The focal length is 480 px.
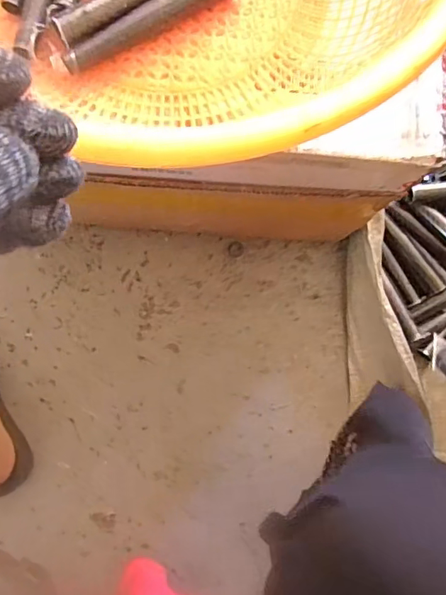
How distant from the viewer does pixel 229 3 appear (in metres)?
0.371

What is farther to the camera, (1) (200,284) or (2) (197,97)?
(1) (200,284)

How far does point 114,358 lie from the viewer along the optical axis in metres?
0.649

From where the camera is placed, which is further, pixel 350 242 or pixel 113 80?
pixel 350 242

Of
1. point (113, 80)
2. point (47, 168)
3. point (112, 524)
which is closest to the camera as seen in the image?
point (47, 168)

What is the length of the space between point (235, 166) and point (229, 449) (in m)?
0.384

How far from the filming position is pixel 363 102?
0.817 ft

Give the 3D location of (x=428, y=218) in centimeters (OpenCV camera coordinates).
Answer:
(26.1, -10.1, 61.6)

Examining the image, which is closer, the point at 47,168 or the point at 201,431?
the point at 47,168

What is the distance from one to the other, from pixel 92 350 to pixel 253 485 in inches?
10.93

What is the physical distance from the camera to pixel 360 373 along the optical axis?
0.645 meters

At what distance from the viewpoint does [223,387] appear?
649mm

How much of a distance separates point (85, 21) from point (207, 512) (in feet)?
1.886

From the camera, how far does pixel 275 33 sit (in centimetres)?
37.7

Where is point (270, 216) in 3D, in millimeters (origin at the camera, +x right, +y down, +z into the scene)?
(64, -108, 642)

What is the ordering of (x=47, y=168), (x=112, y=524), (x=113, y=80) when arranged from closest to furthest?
(x=47, y=168) < (x=113, y=80) < (x=112, y=524)

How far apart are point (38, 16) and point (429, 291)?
1.758ft

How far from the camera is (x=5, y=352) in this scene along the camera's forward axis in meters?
0.636

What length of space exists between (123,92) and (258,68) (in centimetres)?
10.7

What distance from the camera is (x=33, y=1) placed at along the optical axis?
345 mm

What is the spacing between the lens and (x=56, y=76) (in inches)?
14.14

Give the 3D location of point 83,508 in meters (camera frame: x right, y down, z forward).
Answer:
(-0.176, 0.265, 0.624)

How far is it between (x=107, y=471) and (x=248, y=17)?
21.28 inches
